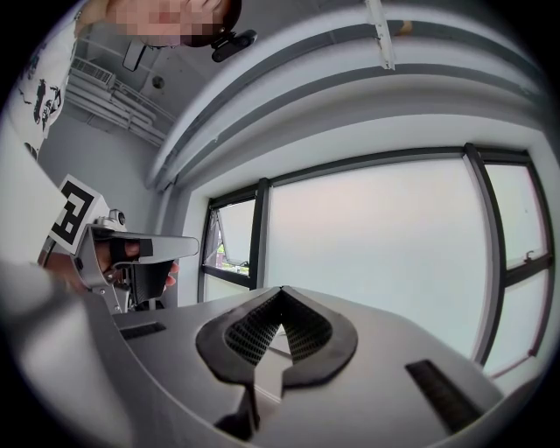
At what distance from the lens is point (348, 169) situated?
84.3 centimetres

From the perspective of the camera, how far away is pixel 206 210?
1536 millimetres

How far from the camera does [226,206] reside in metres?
1.422

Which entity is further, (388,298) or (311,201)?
(311,201)

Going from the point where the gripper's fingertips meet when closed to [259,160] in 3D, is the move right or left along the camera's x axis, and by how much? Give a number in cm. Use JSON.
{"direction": "left", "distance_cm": 16.0}

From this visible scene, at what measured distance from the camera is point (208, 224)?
150.8 centimetres

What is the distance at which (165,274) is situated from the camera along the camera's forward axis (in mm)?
135

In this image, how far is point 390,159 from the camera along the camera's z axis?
0.675m

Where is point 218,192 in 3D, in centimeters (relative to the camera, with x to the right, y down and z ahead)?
(-74.1, -35.2, 141.1)

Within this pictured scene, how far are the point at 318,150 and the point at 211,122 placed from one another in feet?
2.530

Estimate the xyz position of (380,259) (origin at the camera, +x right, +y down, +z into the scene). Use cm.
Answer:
(55.3, 20.9, 64.0)

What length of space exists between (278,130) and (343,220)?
752 millimetres

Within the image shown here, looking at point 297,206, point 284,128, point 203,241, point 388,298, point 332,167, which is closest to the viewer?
point 388,298

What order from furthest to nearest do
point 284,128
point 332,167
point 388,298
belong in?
1. point 332,167
2. point 284,128
3. point 388,298

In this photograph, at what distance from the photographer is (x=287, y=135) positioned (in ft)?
2.458

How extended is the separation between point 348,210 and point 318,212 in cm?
20.8

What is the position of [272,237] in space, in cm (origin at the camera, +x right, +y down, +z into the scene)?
(-8.3, 12.0, 106.0)

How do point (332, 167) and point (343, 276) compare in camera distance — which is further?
point (332, 167)

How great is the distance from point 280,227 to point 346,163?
2.216 ft

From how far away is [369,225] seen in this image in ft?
2.340

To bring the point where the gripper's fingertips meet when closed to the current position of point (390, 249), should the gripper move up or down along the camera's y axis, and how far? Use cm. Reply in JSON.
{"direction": "down", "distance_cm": 10.1}

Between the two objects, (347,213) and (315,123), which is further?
(347,213)

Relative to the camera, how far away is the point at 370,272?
2.135ft

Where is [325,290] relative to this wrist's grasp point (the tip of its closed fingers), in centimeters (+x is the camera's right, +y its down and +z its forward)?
(27.8, 37.1, 65.2)

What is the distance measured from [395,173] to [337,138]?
17.84 inches

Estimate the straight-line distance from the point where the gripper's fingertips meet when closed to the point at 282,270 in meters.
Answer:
0.894

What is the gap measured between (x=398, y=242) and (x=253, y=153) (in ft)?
3.620
